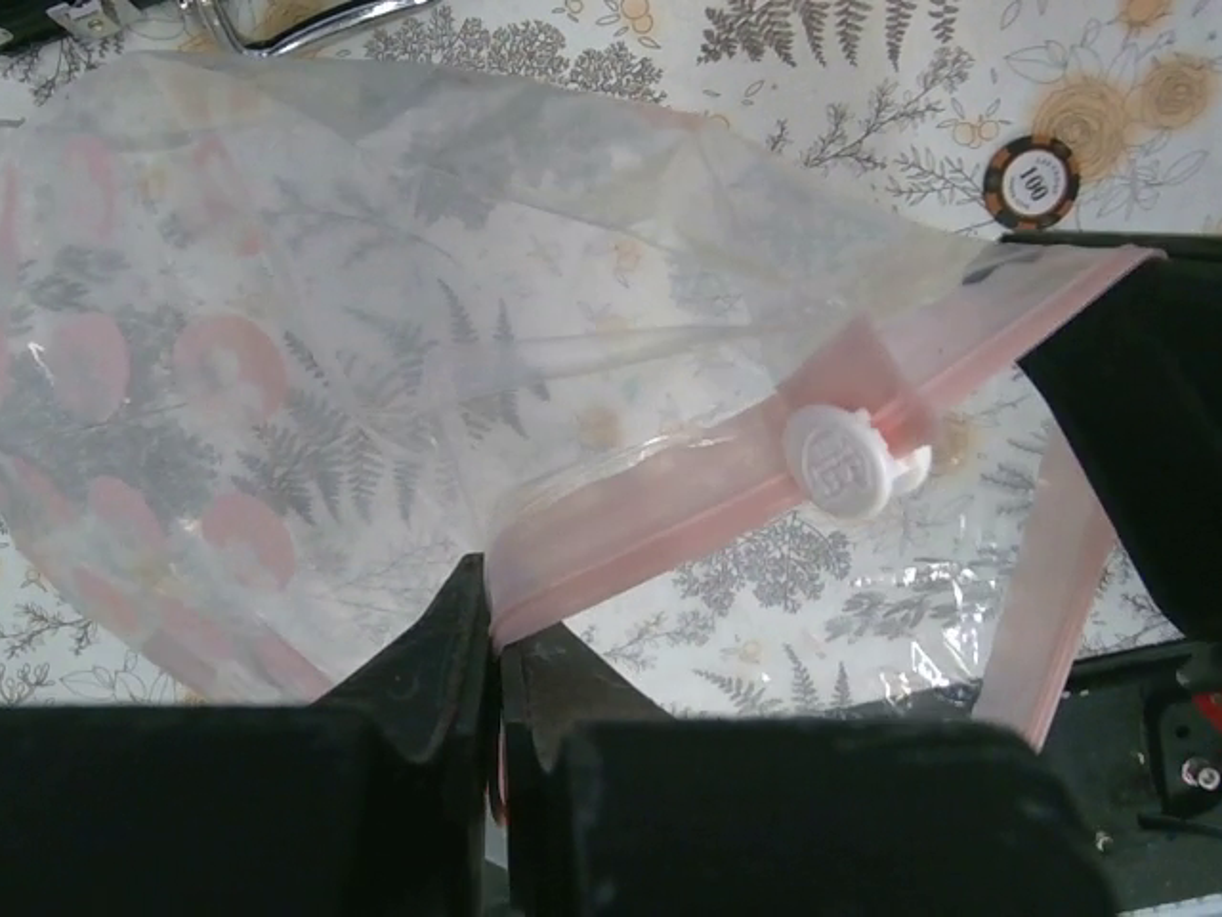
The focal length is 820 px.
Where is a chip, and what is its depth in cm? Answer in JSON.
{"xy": [1030, 182], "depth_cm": 34.7}
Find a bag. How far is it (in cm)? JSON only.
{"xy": [394, 316], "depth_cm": 36.0}
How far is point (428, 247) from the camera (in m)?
0.356
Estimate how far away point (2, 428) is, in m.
0.368
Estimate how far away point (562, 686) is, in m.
0.086
